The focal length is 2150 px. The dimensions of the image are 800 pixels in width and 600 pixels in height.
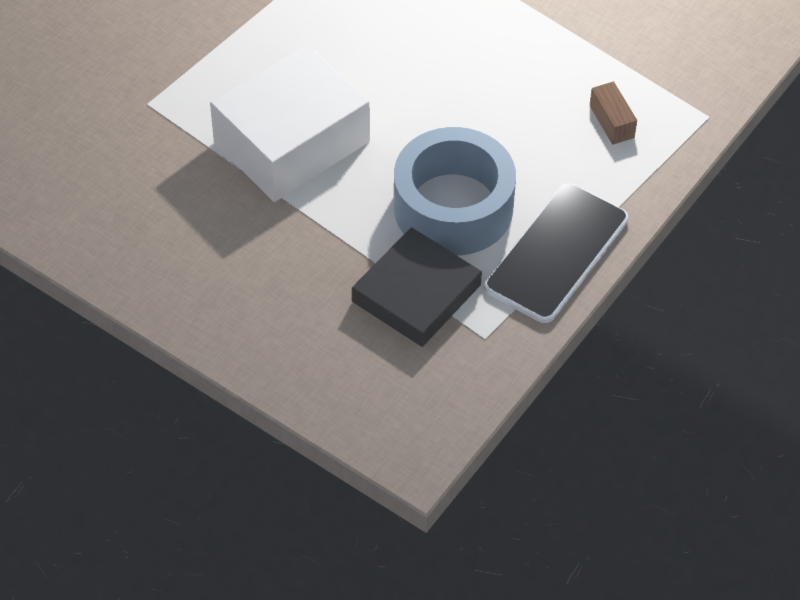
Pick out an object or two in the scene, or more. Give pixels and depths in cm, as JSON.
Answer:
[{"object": "box", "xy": [416, 286], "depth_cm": 183.9}]

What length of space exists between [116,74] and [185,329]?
30.1 centimetres

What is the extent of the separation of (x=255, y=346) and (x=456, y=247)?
19.8 centimetres

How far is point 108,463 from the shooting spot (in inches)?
110.56

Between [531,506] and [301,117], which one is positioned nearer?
[301,117]

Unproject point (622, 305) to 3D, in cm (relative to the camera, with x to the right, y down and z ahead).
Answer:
(30.7, 0.8, 296.3)

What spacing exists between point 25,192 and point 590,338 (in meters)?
1.179

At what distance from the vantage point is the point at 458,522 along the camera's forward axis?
2762 mm

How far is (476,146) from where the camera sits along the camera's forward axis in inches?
74.74

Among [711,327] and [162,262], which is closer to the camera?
[162,262]

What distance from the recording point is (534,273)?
1866 millimetres

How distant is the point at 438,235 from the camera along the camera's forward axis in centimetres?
186.6

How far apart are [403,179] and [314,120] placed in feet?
0.324

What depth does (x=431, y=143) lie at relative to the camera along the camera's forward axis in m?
1.898

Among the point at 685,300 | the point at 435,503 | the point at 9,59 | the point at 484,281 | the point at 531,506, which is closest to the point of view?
the point at 435,503

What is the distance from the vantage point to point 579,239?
1888mm

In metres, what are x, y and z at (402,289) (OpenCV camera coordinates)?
(0.002, -0.009, 1.837)

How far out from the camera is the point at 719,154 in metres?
1.957
